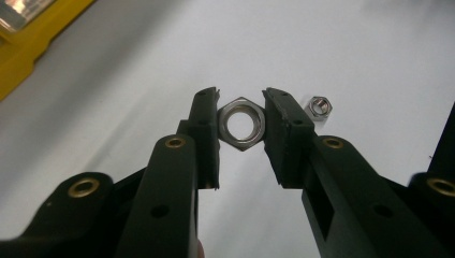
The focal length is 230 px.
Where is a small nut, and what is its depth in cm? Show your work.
Pixel: (318, 110)
Opposite edges: (310, 100), (327, 116)
Apparent size = sqrt((327 - 310)^2 + (116 - 100)^2) = 23 px
Real size ≈ 2.1 cm
Depth = focal length * real size / apparent size = 230 * 2.1 / 23 = 21.0 cm
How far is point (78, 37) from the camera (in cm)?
23.4
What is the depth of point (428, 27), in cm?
26.2
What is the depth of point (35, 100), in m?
0.213
